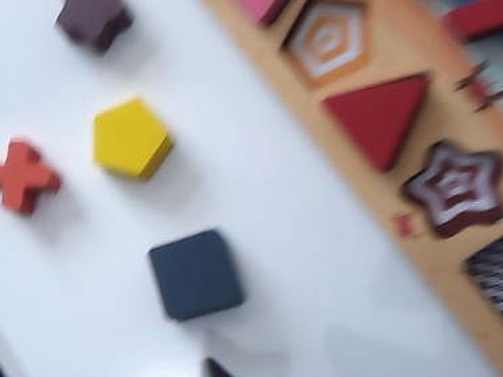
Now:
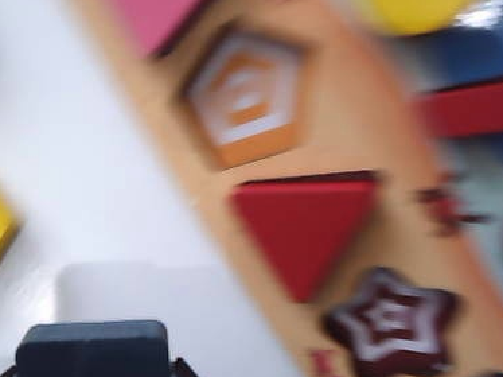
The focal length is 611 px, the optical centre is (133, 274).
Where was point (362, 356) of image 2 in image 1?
[438, 219]
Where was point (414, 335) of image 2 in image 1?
[476, 196]
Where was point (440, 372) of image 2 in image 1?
[500, 219]
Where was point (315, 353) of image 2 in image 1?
[398, 217]
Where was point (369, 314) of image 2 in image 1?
[439, 185]
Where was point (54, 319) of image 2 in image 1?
[198, 205]
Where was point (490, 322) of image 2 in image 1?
out of view
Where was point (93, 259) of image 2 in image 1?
[229, 157]
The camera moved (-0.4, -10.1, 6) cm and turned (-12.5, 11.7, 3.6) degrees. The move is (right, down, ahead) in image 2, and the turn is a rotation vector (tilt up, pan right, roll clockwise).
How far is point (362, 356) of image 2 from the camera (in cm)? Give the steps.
Same point in image 1: (438, 219)
Lens distortion: small
Without the rotation = (438, 219) rotated by (12.5, -11.7, -3.6) degrees = (297, 74)
Disparity in y = 74 - 356 = -282 px
Pixels from centre = 74 - 274 = -200 px
Depth = (focal length * move down - pixels from centre * move ahead) / disparity = (611 * (-10.1) - (-200) * 6) / (-282) = (-6171.1 - (-1200)) / (-282) = -4971.1 / (-282) = 17.6 cm
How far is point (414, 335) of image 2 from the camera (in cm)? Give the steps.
Same point in image 1: (476, 196)
Lens distortion: small
Without the rotation = (476, 196) rotated by (12.5, -11.7, -3.6) degrees = (331, 50)
Disparity in y = 50 - 335 = -285 px
Pixels from centre = 50 - 274 = -224 px
Depth = (focal length * move down - pixels from centre * move ahead) / disparity = (611 * (-10.1) - (-224) * 6) / (-285) = (-6171.1 - (-1344)) / (-285) = -4827.1 / (-285) = 16.9 cm
